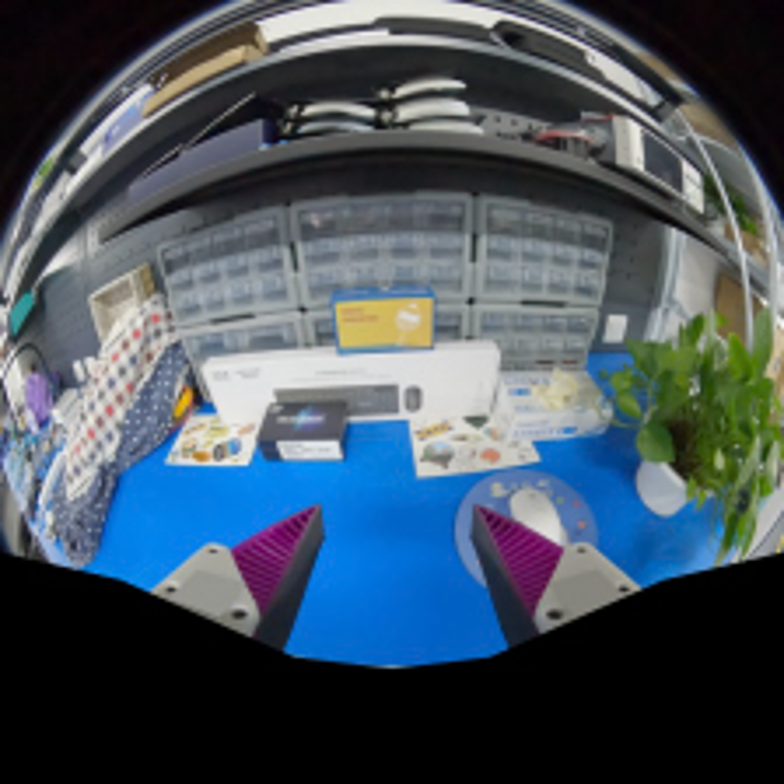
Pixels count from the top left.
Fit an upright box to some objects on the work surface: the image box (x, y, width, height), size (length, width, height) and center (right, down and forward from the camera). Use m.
- small black box: [259, 402, 87, 60]; [0.139, 0.088, 0.054]; [-0.144, 0.071, 0.498] m

